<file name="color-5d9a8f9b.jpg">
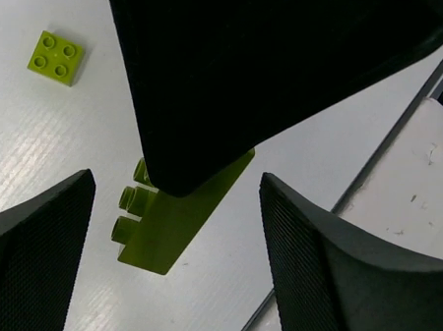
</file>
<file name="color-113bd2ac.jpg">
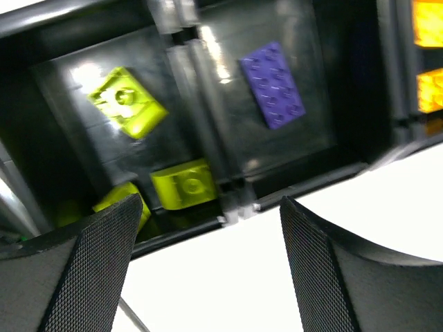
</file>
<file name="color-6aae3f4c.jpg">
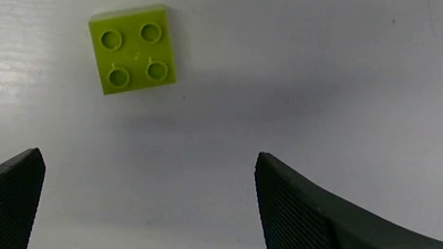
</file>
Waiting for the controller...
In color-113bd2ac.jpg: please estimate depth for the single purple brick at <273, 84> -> 0.218 m.
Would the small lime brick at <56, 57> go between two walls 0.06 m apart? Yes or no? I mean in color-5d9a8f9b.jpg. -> Yes.
